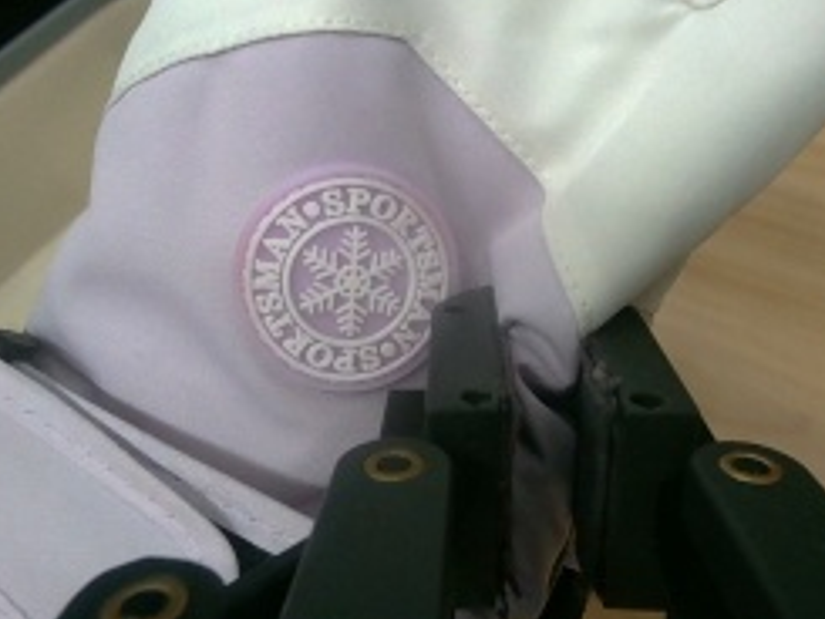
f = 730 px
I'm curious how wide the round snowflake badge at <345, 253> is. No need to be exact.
around 1 in
